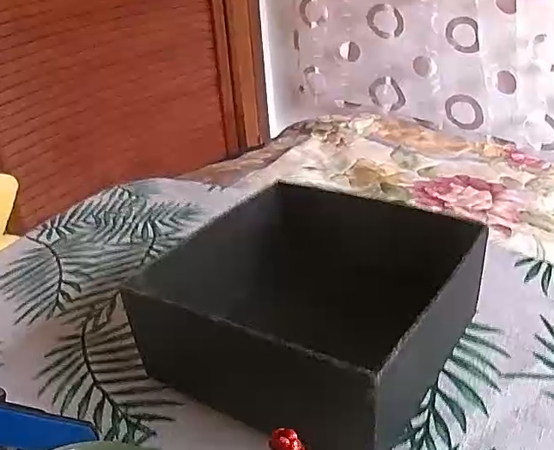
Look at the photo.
How far does the camera sit from the spot at (553, 242)?
Around 0.926 m.
Distance from the spot at (322, 0) to the spot at (445, 300)?
Around 2.205 m.
Looking at this photo, what's the depth of the spot at (410, 445)?
Around 0.200 m.
is the spot at (445, 300) closer than 0.3 m to the camera
Return a boolean.
True
Along the viewing direction, how far away is the spot at (457, 82)?
Around 2.000 m.
What's the camera's distance to the spot at (27, 203)?
Around 0.968 m.
What's the depth of the spot at (84, 136) in this frame?
Around 1.066 m.
Guess how far the spot at (322, 0) is from the lens.
Around 2.156 m.
